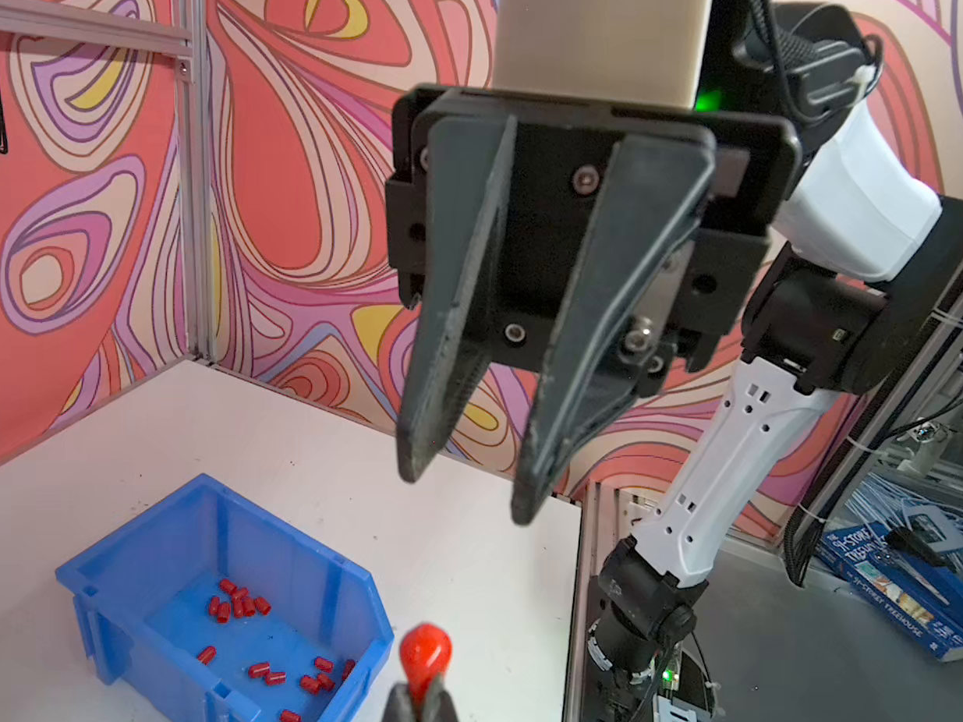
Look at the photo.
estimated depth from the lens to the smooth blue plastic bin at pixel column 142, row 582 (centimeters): 49.5
